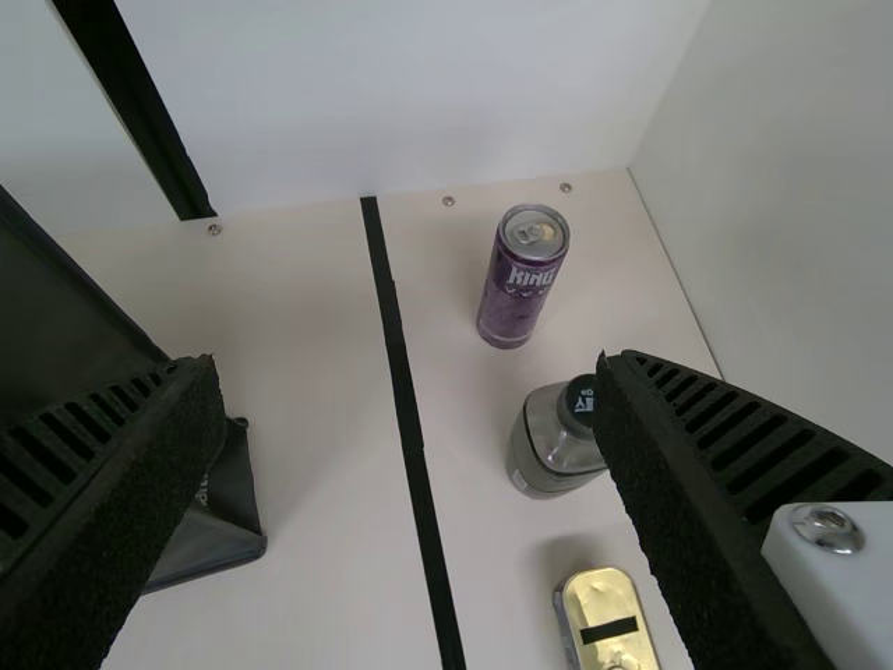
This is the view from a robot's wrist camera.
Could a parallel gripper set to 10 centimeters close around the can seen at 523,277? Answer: Yes.
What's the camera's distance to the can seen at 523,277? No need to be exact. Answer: The can seen at 523,277 sits 42 centimeters from the camera.
